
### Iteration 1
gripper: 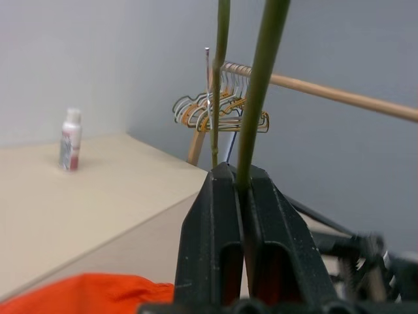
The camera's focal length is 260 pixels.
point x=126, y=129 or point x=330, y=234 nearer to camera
Point x=330, y=234.

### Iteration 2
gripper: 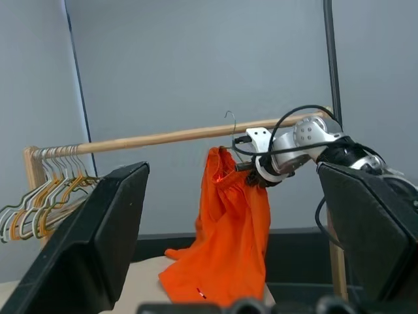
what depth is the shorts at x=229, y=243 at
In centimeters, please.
56.3 cm.
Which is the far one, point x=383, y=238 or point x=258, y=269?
Point x=258, y=269.
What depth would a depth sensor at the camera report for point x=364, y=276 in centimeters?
7.8 cm.
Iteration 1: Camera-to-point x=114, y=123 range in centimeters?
79.3 cm.
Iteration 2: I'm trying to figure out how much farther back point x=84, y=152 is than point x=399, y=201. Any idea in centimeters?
60.1 cm.
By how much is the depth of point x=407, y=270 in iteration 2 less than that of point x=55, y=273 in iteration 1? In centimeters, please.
24.7 cm.
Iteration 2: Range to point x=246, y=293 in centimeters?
44.3 cm.
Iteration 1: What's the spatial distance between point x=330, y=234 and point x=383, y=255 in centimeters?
3.6 cm.
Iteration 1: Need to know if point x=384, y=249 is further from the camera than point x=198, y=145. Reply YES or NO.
NO.
